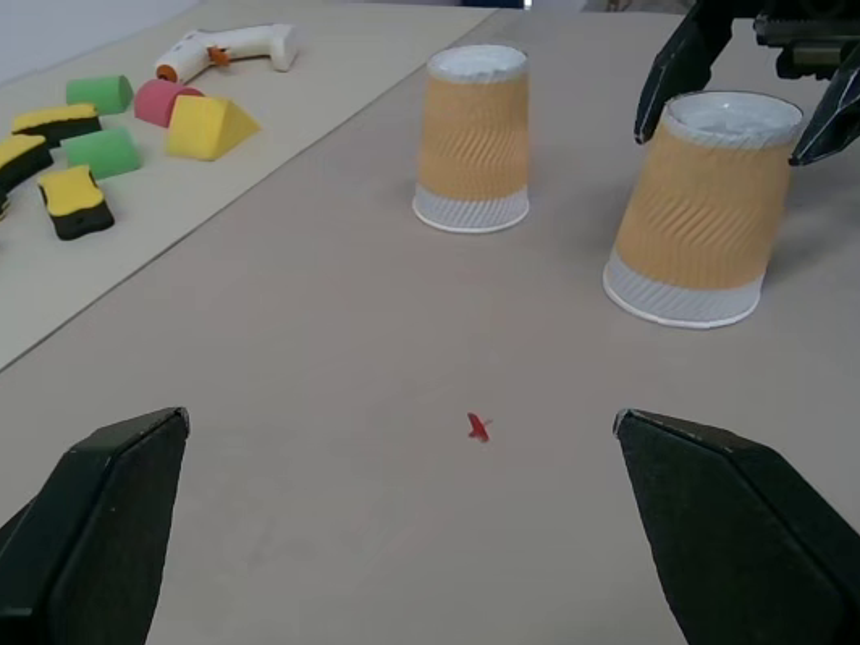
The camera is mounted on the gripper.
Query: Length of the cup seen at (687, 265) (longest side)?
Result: I'd say 101 mm.
